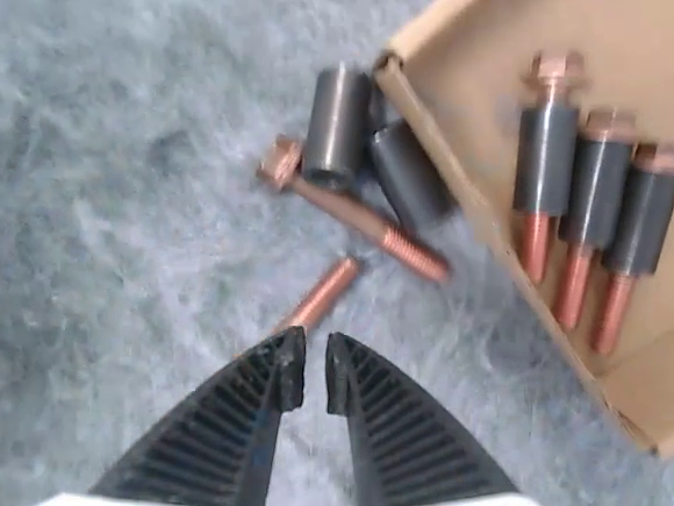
Depth reading at the surface at (185,257) in cm? Reply in plain English.
17.5 cm, roughly.

How far does the camera sit from the surface at (652,254) in cm? Reply in plain English.
That's 17.0 cm.

Next, the distance between the surface at (610,465) and the surface at (77,482). [cm] Reply in plain English.
roughly 19.4 cm

